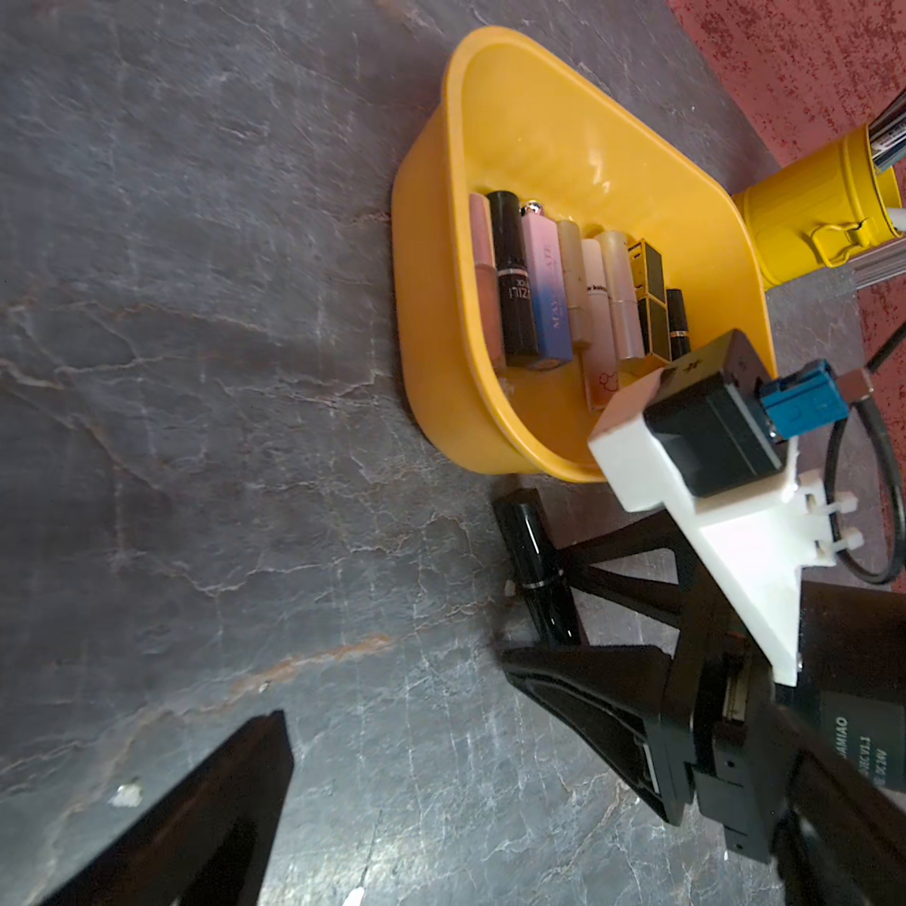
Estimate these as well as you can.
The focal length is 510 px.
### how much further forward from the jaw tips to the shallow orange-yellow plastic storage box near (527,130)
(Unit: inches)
Around 8.1 inches forward.

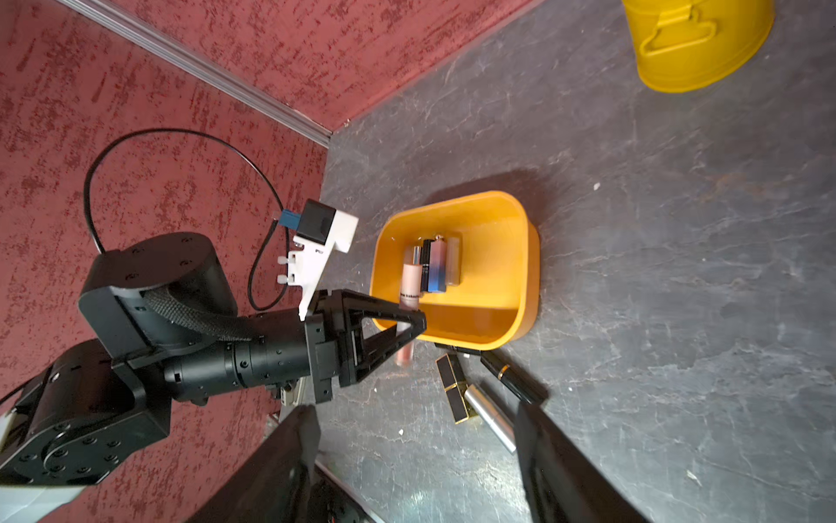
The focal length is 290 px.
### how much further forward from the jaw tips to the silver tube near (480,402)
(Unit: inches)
Around 6.8 inches forward.

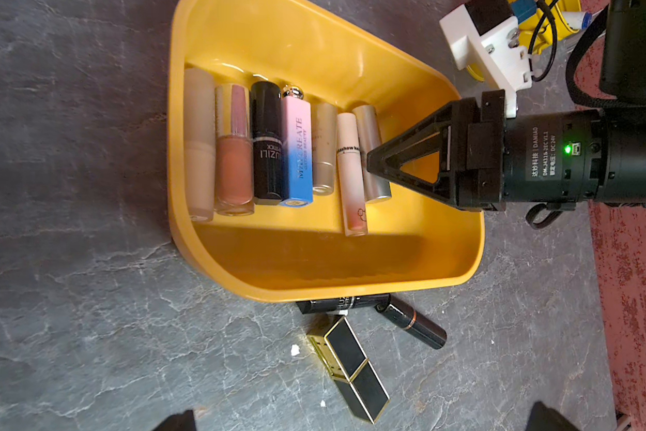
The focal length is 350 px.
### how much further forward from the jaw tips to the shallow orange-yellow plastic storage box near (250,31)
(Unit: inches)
Around 7.1 inches forward.

